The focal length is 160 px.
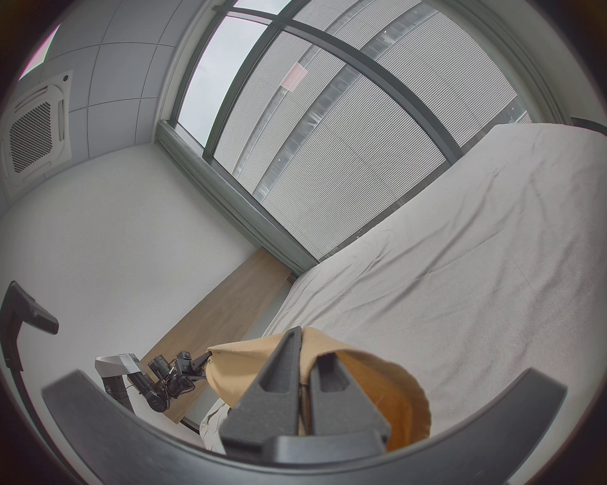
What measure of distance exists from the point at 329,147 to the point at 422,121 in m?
0.643

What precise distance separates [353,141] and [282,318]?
1.300 meters

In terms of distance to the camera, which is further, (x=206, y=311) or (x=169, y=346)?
(x=206, y=311)

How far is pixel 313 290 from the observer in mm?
1019

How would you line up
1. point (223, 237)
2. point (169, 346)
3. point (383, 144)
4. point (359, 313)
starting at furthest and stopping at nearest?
point (223, 237), point (383, 144), point (169, 346), point (359, 313)

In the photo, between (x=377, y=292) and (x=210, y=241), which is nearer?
(x=377, y=292)

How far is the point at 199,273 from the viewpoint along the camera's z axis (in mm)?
1141

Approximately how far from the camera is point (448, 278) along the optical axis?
31.7 centimetres

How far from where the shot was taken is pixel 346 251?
1.136 meters

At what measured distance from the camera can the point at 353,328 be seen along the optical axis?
480 mm

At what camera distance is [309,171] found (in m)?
1.213

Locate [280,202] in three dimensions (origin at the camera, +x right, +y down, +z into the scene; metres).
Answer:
(-0.201, -0.365, 1.450)

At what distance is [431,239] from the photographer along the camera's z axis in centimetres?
47.7

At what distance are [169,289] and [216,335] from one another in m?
0.462

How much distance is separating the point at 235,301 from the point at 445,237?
4.194 feet

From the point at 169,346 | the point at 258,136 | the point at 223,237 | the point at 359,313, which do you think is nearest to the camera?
the point at 359,313

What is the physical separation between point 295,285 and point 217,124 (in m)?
1.706

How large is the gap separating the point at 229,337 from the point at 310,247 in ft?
3.280

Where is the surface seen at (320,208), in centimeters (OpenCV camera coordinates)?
(14.5, -28.1, 131.8)

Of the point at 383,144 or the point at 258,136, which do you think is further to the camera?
the point at 258,136

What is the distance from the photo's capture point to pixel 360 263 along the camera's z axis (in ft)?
2.645

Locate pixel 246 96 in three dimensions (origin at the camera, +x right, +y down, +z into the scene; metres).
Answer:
(-0.482, -1.264, 1.068)

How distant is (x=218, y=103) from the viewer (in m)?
1.188
